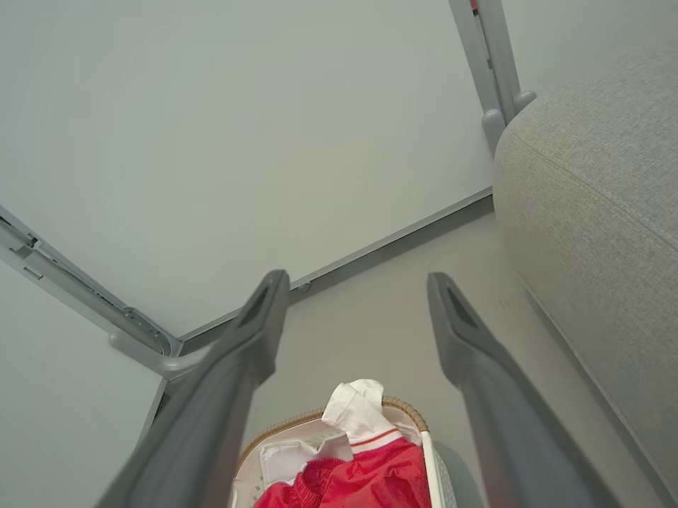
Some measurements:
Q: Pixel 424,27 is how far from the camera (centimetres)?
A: roughly 61.5cm
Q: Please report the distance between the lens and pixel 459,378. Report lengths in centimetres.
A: roughly 7.9cm
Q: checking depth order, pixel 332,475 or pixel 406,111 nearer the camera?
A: pixel 332,475
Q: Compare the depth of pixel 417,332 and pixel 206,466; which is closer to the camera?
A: pixel 206,466
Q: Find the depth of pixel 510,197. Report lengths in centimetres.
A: roughly 41.3cm
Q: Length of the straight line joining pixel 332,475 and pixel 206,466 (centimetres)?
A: roughly 44.6cm
